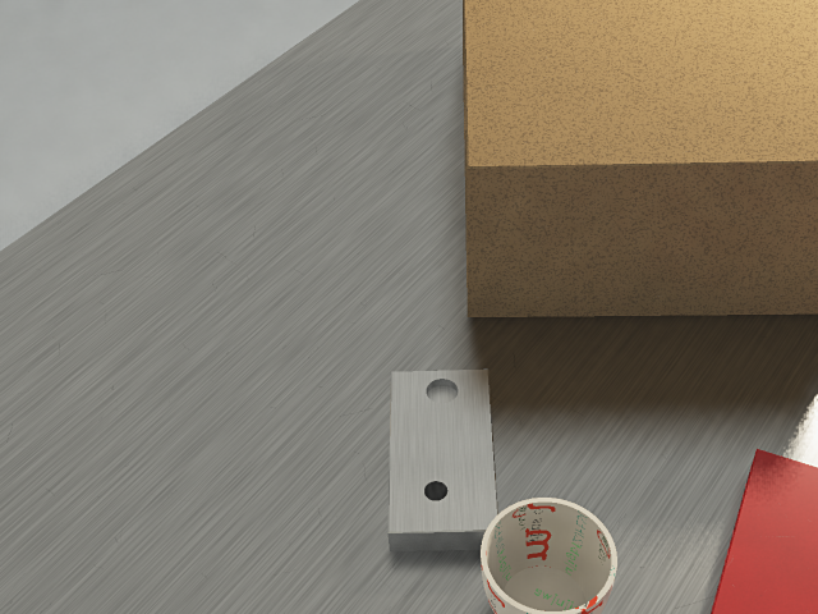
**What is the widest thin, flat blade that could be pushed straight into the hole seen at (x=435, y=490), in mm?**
Around 10 mm

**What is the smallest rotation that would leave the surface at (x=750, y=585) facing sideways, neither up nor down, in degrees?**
Around 90 degrees

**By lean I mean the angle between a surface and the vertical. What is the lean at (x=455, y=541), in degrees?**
Around 0 degrees

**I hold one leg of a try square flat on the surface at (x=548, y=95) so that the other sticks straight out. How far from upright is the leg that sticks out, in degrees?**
Around 0 degrees

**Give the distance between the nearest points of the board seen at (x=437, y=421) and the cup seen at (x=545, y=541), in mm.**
Around 9 mm

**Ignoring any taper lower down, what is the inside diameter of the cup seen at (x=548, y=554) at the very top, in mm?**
Around 46 mm

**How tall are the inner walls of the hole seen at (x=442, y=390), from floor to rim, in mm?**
Around 4 mm

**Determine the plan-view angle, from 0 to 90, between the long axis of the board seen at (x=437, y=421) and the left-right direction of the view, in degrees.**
Around 90 degrees

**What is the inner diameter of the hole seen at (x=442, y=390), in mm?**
Around 15 mm

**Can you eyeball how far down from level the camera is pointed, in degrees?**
Around 45 degrees

